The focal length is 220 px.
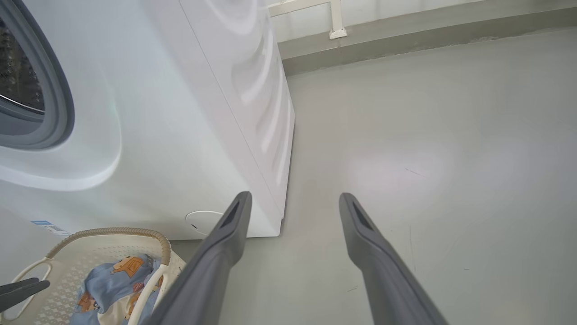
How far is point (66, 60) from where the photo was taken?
0.706 feet

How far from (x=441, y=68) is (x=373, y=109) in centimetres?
29.4

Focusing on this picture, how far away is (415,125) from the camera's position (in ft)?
1.858

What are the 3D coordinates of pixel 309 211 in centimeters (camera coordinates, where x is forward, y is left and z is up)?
(46.8, -4.4, -10.7)

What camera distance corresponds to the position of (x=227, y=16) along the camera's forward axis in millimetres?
286

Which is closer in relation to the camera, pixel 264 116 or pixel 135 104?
pixel 135 104

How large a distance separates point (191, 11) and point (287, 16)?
87.5 cm

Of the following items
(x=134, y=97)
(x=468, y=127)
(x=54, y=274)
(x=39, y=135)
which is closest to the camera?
(x=134, y=97)

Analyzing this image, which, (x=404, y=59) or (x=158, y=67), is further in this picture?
(x=404, y=59)

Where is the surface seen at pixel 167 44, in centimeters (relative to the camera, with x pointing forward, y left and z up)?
(18.7, 10.3, 9.8)

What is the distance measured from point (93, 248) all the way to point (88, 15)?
44.4 centimetres

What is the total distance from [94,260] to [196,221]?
24.4 cm

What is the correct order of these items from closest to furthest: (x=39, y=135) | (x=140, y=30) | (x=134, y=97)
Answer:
1. (x=140, y=30)
2. (x=134, y=97)
3. (x=39, y=135)

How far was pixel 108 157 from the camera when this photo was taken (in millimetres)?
311

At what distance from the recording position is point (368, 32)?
0.891 meters

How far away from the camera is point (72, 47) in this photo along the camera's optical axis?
20.3 centimetres

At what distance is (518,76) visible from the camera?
0.592 metres

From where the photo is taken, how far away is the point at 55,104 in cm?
25.5

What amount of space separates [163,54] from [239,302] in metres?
0.384

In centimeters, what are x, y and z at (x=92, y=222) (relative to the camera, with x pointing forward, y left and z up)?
(44.8, 40.3, -12.8)

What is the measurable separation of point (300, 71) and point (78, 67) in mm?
806

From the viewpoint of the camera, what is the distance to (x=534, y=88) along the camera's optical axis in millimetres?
545
